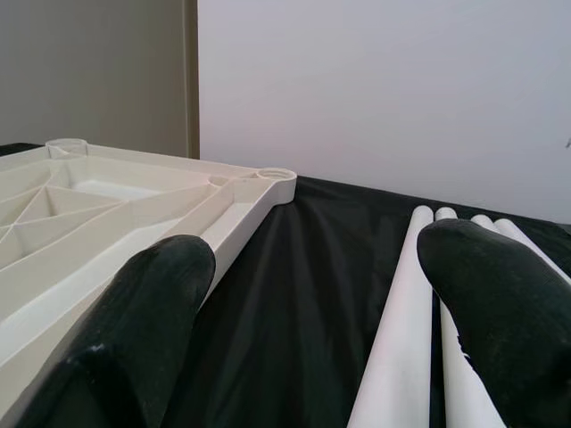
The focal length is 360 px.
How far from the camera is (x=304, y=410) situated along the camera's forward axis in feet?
0.63

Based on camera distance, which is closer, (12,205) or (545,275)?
(545,275)

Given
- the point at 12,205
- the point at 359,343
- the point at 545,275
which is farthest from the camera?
the point at 12,205

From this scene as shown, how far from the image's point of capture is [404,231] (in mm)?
436

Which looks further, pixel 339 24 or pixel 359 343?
pixel 339 24

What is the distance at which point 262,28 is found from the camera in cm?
50.4

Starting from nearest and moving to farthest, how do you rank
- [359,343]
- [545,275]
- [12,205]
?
1. [545,275]
2. [359,343]
3. [12,205]

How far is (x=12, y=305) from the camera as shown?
0.25 metres

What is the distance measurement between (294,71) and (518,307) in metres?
0.49

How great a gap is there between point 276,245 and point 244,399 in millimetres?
185

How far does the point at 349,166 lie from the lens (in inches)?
20.59

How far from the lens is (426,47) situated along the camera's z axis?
459 mm

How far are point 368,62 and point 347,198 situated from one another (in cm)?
18.4

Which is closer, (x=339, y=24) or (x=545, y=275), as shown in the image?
(x=545, y=275)

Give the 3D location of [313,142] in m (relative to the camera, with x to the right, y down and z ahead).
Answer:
(0.040, -0.097, 0.527)

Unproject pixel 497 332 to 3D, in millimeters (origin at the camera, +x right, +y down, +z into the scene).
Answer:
(40, 24, 68)

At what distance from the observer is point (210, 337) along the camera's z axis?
236mm

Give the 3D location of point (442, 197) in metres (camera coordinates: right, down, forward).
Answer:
(0.219, -0.015, 0.503)

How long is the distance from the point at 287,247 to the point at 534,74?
0.37 meters

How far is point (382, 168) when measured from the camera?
513 millimetres

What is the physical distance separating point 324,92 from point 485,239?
0.46 m

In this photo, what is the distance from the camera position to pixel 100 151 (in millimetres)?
501

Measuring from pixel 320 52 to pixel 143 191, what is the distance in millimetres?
306
